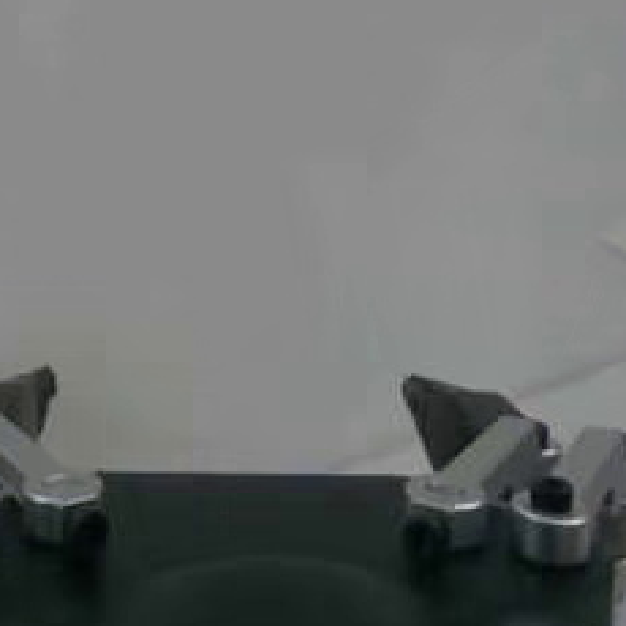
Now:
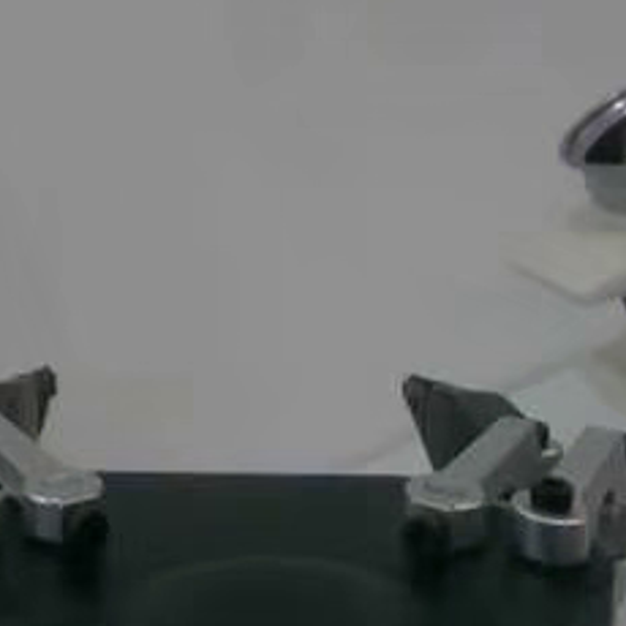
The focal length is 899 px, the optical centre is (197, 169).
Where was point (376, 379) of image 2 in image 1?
[447, 354]
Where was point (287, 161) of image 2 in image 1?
[368, 135]
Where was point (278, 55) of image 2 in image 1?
[364, 29]
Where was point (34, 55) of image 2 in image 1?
[122, 21]
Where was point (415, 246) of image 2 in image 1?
[493, 224]
